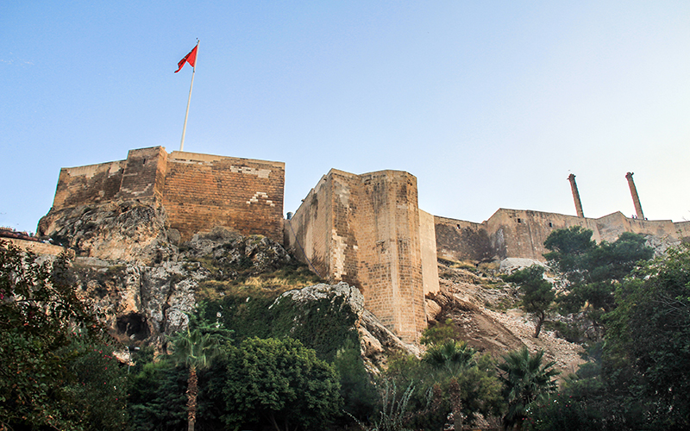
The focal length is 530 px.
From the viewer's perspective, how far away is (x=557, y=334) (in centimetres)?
2772

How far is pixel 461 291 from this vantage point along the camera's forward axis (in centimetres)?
3081

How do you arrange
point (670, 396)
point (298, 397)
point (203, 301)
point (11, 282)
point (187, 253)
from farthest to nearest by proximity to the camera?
1. point (187, 253)
2. point (203, 301)
3. point (298, 397)
4. point (670, 396)
5. point (11, 282)

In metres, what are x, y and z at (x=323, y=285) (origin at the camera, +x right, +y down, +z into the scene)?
(-0.99, 3.30, 24.77)

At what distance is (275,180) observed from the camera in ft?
112

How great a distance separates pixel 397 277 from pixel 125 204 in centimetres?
1578

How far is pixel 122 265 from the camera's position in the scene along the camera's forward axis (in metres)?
25.9

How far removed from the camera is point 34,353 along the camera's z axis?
24.1 feet

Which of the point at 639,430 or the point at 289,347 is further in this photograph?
the point at 289,347

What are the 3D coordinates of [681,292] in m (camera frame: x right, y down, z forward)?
(9.98, 2.29, 15.62)

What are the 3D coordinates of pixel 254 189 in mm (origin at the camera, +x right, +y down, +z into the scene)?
(-5788, -1673, 33531)

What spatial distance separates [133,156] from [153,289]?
10658mm

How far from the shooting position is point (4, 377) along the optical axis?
6906 mm

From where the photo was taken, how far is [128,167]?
106ft

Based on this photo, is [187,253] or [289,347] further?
[187,253]

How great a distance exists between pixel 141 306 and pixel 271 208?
10881mm

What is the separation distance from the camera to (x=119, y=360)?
70.0ft

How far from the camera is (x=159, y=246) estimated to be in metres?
28.1

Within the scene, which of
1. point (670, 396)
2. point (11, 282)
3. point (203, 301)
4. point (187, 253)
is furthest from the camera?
point (187, 253)

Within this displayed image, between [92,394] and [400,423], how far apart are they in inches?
369

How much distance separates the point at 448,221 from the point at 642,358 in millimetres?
27237

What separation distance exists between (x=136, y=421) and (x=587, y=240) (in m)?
28.7

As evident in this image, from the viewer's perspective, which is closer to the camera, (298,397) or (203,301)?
(298,397)
